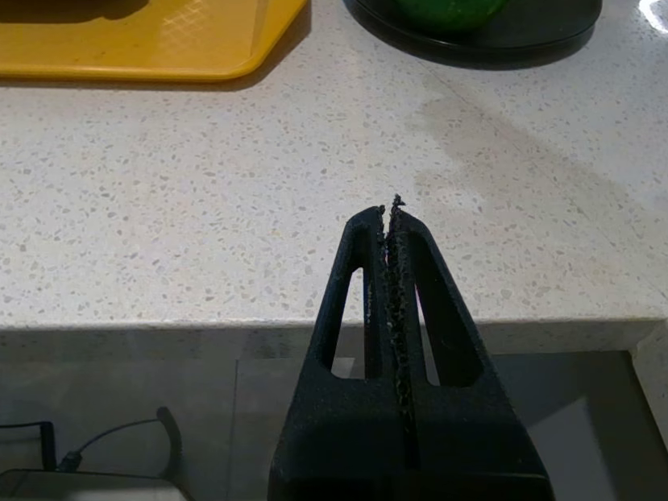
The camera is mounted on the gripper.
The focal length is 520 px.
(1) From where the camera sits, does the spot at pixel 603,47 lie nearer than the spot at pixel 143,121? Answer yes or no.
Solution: no
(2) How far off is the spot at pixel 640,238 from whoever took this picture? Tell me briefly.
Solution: It's 0.278 m away.
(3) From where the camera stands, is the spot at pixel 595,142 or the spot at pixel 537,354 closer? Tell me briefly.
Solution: The spot at pixel 537,354 is nearer the lens.
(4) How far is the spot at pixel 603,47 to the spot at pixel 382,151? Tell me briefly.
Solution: About 0.212 m.
